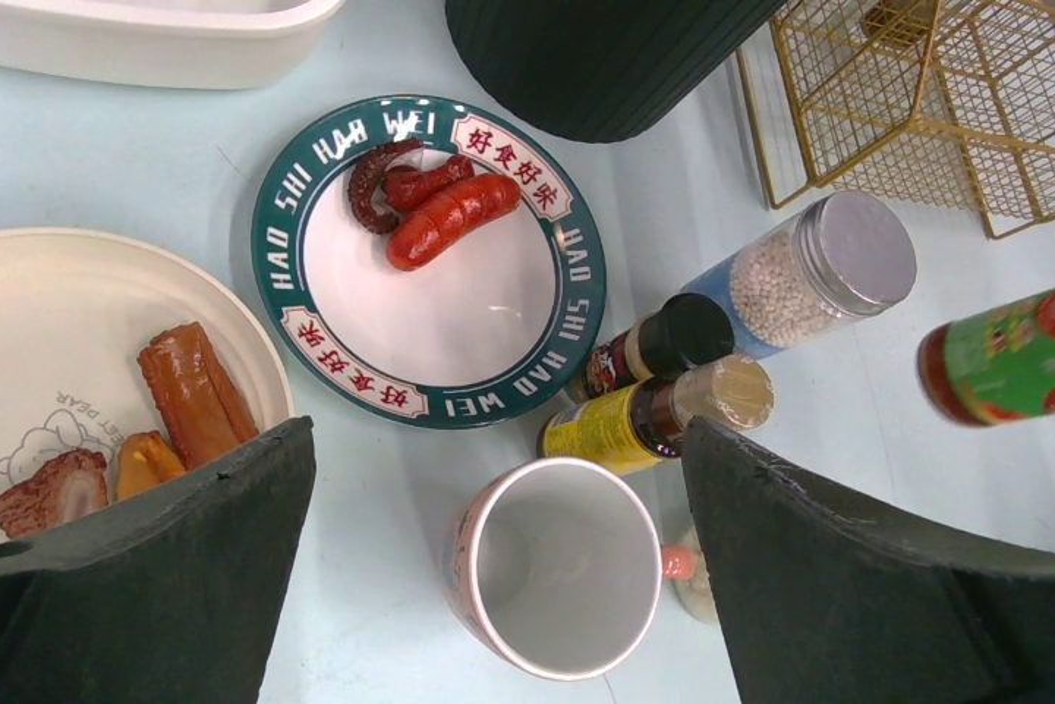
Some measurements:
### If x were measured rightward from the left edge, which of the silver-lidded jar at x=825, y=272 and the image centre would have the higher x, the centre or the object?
the object

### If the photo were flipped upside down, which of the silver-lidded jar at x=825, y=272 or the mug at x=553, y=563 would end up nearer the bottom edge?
the silver-lidded jar

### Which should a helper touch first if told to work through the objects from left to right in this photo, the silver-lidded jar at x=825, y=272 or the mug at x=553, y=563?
the mug

